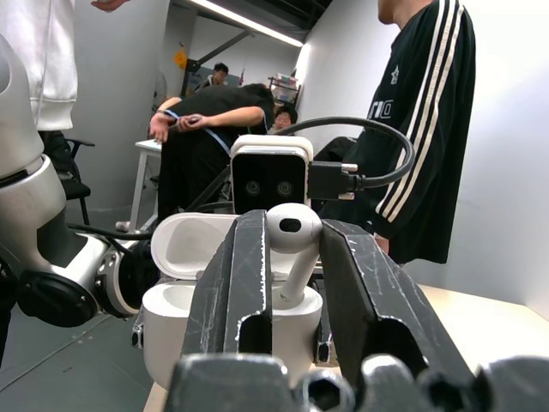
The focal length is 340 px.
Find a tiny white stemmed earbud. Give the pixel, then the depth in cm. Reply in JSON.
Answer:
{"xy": [294, 236], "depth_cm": 9.8}

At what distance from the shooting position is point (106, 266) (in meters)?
0.28

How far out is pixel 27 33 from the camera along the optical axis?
74.3 cm

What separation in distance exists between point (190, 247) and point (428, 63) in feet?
2.63

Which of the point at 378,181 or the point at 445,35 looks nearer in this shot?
the point at 378,181

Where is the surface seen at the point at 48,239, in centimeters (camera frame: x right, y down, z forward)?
(-17.6, 2.9, 26.6)

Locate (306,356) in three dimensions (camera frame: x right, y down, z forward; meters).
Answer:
(0.012, 0.054, 0.119)

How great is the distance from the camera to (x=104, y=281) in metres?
0.28

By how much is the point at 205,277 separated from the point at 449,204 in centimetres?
89.2

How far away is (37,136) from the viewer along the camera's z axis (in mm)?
248

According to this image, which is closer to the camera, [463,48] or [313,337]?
[313,337]

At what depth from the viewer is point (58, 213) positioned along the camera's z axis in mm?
270

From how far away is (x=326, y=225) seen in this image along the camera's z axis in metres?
0.10

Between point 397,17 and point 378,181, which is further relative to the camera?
point 397,17

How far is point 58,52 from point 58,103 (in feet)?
0.38

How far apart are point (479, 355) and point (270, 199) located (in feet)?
1.71

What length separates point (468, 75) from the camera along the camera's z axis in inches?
30.82

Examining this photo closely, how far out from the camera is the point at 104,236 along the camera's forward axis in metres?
0.31
